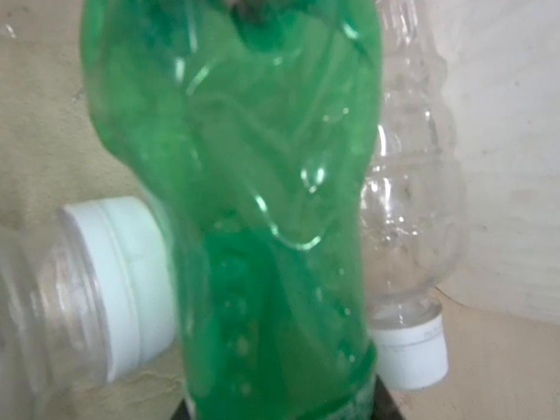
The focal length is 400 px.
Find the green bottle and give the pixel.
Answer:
[247,152]

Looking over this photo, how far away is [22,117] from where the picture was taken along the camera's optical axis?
0.113m

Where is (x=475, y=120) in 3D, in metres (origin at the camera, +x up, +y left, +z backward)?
(0.032, -0.073, -0.146)

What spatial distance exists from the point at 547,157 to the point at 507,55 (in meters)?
0.035

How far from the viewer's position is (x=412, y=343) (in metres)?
0.139

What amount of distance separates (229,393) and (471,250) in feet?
0.461

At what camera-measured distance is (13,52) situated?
0.366ft

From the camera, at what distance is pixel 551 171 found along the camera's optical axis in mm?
132

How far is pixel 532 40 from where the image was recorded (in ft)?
0.413

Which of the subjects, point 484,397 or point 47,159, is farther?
point 484,397

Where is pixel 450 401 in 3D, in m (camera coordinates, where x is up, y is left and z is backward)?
(-0.096, -0.093, -0.222)

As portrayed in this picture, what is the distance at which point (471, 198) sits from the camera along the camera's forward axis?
15.8 cm

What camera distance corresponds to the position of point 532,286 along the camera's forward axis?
16.6cm

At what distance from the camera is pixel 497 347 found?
25.7 cm

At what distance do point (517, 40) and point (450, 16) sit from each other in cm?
3.1

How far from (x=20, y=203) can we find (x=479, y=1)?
0.164 m

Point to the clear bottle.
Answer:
(394, 109)
